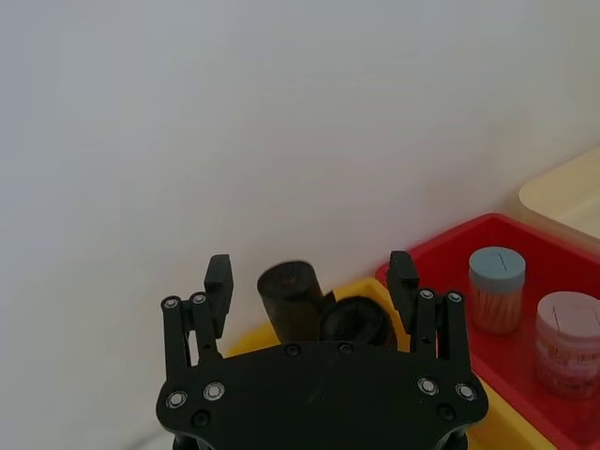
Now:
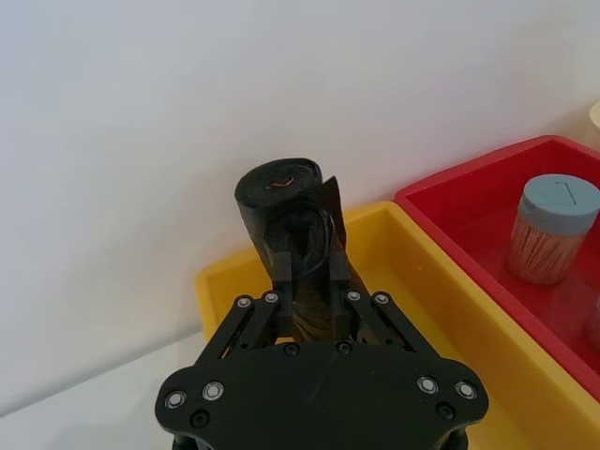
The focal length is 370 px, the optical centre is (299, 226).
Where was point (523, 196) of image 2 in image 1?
[469, 266]
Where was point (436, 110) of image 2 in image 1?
[397, 206]
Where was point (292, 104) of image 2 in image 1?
[290, 216]
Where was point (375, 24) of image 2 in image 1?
[343, 157]
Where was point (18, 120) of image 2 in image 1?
[105, 250]
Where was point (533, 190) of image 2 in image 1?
[475, 261]
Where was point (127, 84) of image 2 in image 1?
[176, 218]
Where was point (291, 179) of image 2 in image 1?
[294, 277]
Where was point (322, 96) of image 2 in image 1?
[311, 208]
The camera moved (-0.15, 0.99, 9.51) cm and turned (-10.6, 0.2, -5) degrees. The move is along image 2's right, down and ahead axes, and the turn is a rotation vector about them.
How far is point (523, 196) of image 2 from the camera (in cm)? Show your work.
Same point in image 1: (469, 266)
Lens distortion: small
Corrected for the turn = (469, 266) rotated by (10.6, -0.2, 5) degrees = (465, 212)
Parallax in x = 465 − 523 = -58 px
Pixels from centre = 465 − 299 = 166 px
Depth = (focal length × move right − pixels from centre × move ahead) ÷ parallax = (370 × (-0.15) − 166 × 9.51) ÷ (-58) = (-55.5 − 1578.66) ÷ (-58) = -1634.16 ÷ (-58) = 28.2 cm
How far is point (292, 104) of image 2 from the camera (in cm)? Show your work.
Same point in image 1: (290, 216)
Lens distortion: small
Corrected for the turn = (290, 216) rotated by (10.6, -0.2, 5) degrees = (292, 146)
Parallax in y = 146 − 104 = 42 px
Pixels from centre = 146 − 226 = -80 px
Depth = (focal length × move down − pixels from centre × move ahead) ÷ parallax = (370 × 0.99 − (-80) × 9.51) ÷ 42 = (366.3 − (-760.8)) ÷ 42 = 1127.1 ÷ 42 = 26.8 cm
